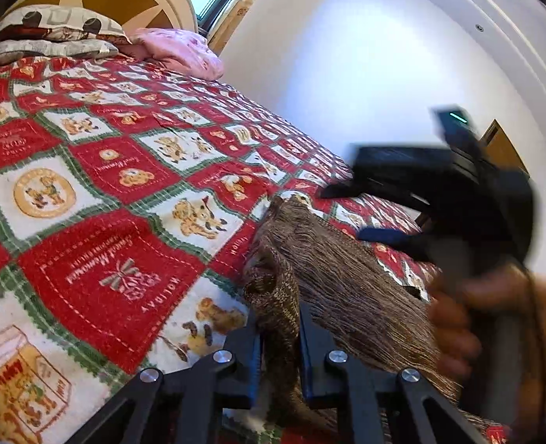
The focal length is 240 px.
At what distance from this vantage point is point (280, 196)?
0.27 m

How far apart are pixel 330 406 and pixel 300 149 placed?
58.7 cm

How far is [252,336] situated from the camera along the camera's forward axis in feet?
0.30

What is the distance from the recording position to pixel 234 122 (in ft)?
1.46

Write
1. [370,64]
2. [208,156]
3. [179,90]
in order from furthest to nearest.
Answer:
[370,64]
[179,90]
[208,156]

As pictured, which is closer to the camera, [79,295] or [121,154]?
[79,295]

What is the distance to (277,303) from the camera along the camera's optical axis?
0.341 ft

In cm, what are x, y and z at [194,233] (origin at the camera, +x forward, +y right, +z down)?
(14.8, -5.0, 0.7)

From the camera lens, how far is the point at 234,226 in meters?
0.18

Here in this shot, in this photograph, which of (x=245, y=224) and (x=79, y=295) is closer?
(x=79, y=295)

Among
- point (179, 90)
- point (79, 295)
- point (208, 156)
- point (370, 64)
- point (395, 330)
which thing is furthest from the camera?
point (370, 64)

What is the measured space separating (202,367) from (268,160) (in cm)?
33.4

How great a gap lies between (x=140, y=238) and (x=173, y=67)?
81.1cm

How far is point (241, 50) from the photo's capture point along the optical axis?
4.041 feet

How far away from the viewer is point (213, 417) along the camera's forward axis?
0.156 feet

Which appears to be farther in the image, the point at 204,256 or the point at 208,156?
the point at 208,156

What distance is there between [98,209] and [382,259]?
331 millimetres

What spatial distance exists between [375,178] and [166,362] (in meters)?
0.12

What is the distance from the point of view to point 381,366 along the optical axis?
128 mm

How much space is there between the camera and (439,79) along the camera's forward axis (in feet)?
3.94

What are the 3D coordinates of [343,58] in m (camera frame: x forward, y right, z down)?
(1.255, 0.447, -1.079)

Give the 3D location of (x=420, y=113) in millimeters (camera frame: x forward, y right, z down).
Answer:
(1338, 1023, -794)
